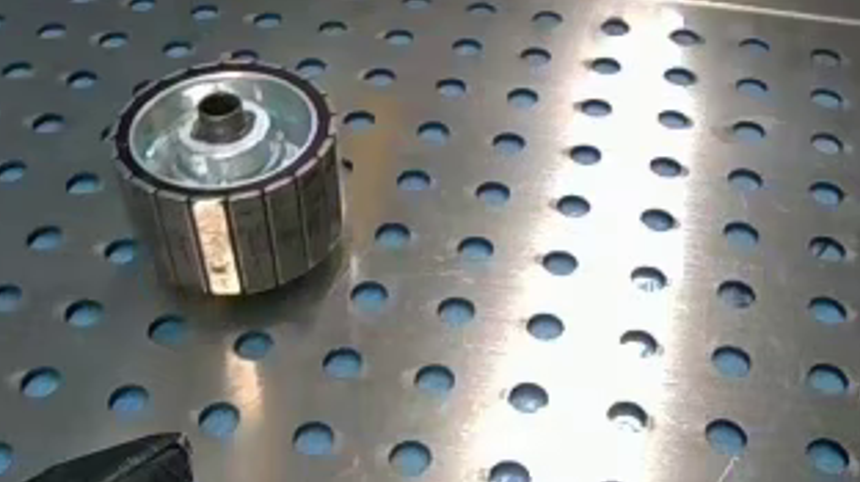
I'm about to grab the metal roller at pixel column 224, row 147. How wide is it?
0.035 meters
